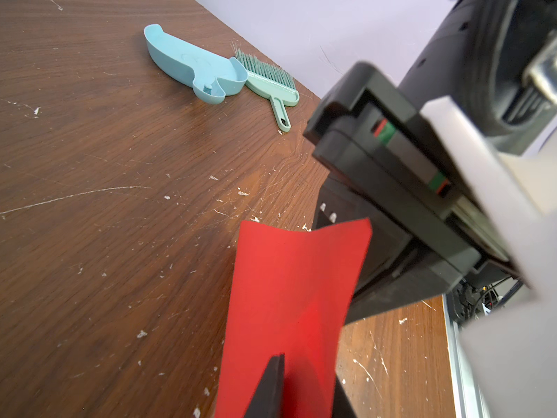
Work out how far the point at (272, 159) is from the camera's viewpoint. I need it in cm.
34.3
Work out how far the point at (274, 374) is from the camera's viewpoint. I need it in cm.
7.6
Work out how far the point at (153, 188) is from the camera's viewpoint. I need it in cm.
23.7
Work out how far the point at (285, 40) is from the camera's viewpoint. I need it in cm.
55.8
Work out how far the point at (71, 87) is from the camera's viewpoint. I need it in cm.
26.9
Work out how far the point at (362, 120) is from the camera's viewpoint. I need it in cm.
7.2
